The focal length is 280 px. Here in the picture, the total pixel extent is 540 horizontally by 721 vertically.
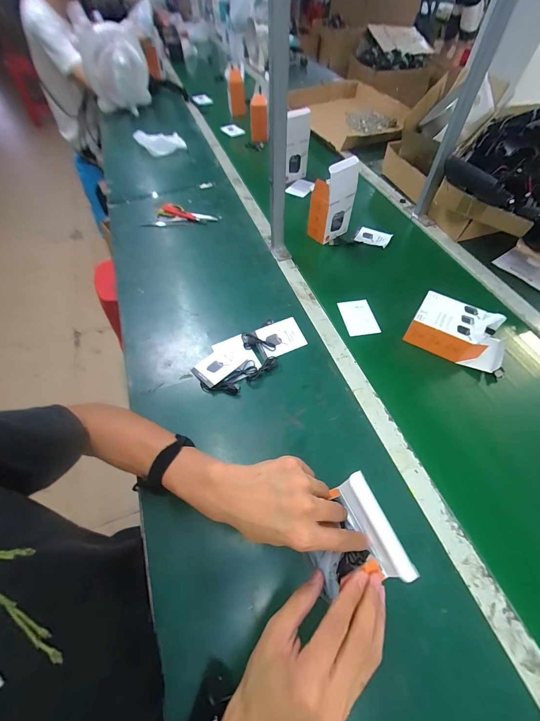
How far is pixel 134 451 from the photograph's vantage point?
335mm

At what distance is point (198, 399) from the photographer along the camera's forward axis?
519 mm

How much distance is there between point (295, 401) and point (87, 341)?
1.410 meters

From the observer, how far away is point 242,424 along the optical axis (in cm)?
49.8

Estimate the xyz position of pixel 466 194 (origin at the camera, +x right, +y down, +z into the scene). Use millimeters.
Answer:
(440, -368, 650)

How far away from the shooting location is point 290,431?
483 mm

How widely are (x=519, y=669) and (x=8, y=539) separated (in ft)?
1.823

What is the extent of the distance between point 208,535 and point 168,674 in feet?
0.479

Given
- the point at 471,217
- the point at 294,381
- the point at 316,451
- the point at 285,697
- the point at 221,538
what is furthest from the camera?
the point at 471,217

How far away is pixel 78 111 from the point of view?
1.387m

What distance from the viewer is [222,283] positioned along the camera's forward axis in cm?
67.5

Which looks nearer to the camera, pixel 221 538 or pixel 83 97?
pixel 221 538

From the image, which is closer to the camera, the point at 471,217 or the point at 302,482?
the point at 302,482

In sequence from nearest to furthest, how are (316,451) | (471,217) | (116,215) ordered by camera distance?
(316,451) < (471,217) < (116,215)

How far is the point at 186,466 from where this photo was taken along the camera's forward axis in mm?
305

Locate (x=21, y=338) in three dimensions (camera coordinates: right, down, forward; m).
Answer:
(-1.498, -0.120, 1.736)

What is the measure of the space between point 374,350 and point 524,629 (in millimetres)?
449

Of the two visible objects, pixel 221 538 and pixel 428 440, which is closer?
pixel 221 538

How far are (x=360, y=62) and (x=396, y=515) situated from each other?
2.856 metres

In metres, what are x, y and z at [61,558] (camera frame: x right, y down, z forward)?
(-0.185, 0.177, 0.245)

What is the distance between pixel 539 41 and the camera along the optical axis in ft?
5.384

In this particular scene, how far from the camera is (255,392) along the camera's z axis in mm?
522

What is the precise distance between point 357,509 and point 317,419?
0.650 feet
